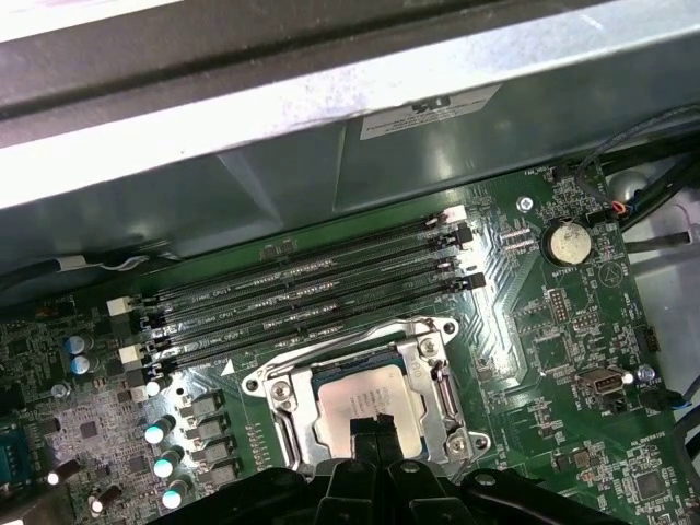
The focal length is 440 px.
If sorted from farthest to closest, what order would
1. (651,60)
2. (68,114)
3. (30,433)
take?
(30,433)
(651,60)
(68,114)

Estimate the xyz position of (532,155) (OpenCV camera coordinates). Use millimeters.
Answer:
(82, -50, 193)

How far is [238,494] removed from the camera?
9.5cm

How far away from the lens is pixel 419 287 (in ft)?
0.659

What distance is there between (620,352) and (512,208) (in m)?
0.088

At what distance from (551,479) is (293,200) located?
0.178 metres

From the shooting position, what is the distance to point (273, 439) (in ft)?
0.643

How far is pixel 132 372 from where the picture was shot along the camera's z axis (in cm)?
17.6

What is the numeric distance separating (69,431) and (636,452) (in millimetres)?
264

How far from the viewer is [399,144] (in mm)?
115

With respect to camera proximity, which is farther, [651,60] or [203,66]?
[651,60]

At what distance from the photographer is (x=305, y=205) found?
0.519ft

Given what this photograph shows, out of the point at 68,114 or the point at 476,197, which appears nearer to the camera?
the point at 68,114

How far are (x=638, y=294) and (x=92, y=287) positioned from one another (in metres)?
0.258

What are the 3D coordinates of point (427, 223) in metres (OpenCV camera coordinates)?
(0.036, -0.020, 0.200)

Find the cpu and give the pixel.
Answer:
(352, 396)

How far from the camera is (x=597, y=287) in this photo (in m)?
0.209

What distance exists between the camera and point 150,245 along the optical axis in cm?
17.0
